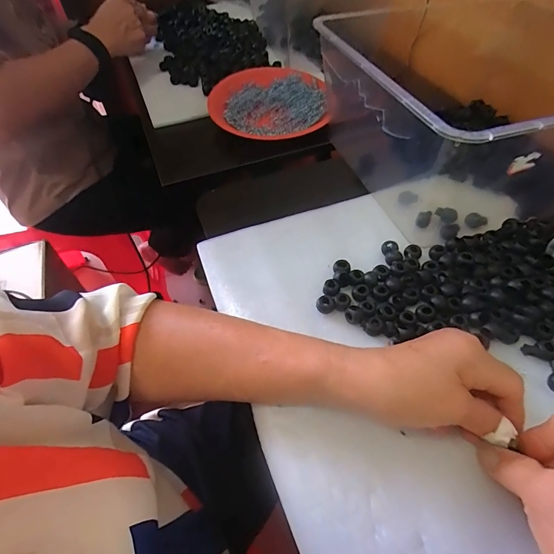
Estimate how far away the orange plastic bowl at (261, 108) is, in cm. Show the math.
Edge pixels: (206, 103), (326, 103)
Actual size ≈ 18.5 cm
Size in pixels = 326 − 206 = 120 px
Focal length ≈ 370 px
Distance = focal length × actual size / size in pixels = 370 × 18.5 / 120 = 57.0 cm
